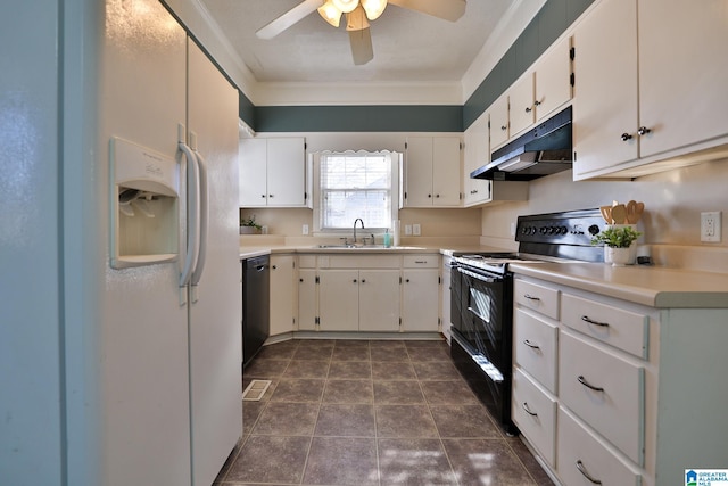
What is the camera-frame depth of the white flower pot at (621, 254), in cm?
143.4
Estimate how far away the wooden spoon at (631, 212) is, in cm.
144.5
